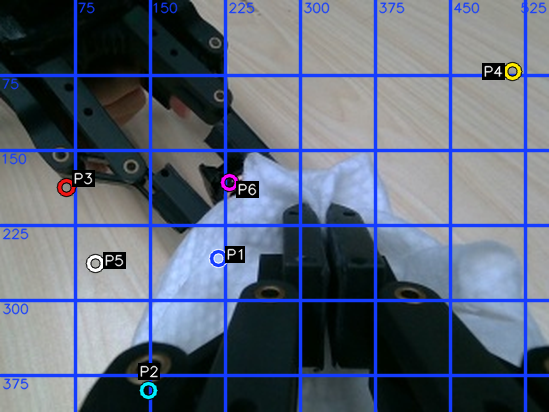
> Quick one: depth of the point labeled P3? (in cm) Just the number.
21.8
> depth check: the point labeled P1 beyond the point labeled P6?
No.
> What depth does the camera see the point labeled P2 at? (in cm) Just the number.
5.0
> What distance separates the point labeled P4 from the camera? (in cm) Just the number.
25.0
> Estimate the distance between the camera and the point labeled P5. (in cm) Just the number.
18.9
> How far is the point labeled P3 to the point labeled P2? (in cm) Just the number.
20.1
